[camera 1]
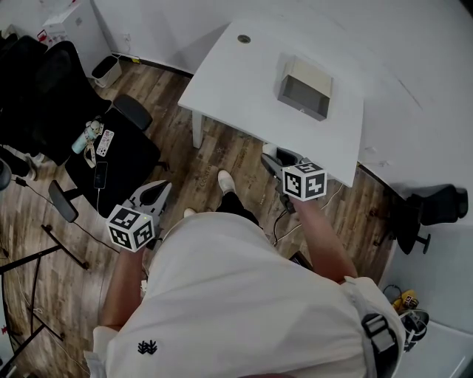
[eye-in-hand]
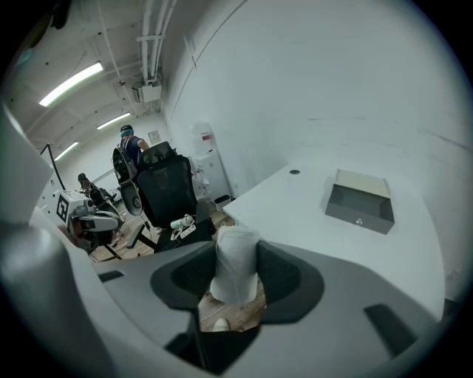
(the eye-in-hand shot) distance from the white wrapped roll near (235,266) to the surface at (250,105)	100.3 cm
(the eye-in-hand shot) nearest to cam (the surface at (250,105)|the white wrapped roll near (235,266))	the white wrapped roll near (235,266)
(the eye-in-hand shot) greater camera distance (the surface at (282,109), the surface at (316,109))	the surface at (282,109)
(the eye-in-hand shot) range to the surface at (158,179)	81.1 cm
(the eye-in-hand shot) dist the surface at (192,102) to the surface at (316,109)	171.1 cm
